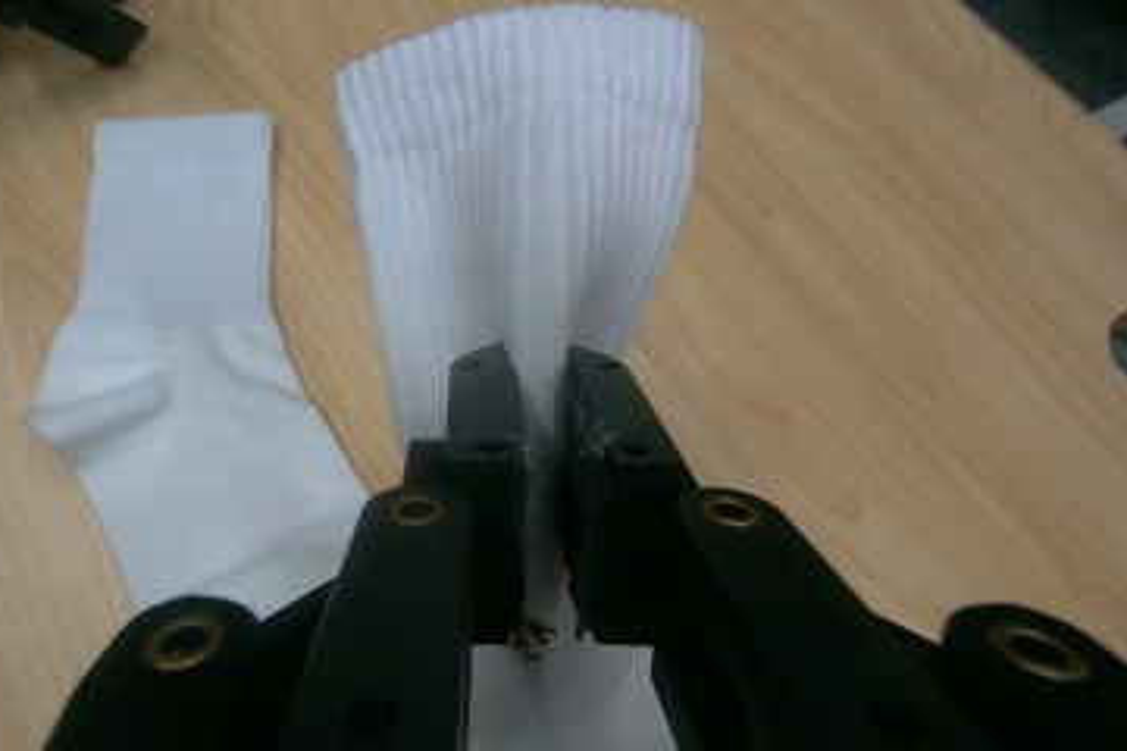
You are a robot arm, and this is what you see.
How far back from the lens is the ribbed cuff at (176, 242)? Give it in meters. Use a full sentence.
Relative to the camera, the ribbed cuff at (176, 242) sits at a depth of 0.265 meters.

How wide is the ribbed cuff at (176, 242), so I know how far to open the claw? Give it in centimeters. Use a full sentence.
Measured across, the ribbed cuff at (176, 242) comes to 7.0 centimeters.

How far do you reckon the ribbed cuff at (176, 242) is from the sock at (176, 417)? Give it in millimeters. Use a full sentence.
Between the ribbed cuff at (176, 242) and the sock at (176, 417), the distance is 73 millimeters.

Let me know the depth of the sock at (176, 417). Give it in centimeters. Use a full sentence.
The camera is separated from the sock at (176, 417) by 23.8 centimeters.

